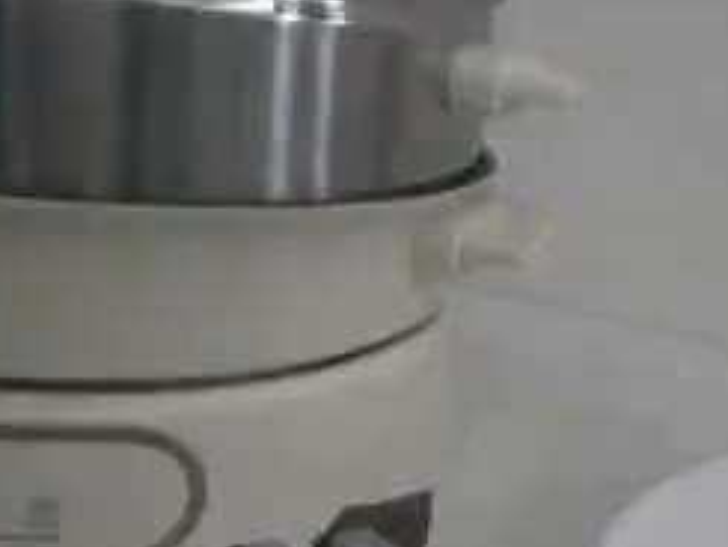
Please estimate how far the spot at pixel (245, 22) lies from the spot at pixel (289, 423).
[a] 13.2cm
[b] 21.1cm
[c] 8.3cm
[a]
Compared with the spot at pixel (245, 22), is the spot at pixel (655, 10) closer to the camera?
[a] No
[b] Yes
[a]
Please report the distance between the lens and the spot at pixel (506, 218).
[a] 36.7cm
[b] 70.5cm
[a]
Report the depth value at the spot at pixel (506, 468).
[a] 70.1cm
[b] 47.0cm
[b]
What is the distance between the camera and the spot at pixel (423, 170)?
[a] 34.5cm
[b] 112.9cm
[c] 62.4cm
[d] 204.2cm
[a]
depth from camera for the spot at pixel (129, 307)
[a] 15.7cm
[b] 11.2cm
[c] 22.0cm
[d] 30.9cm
[d]
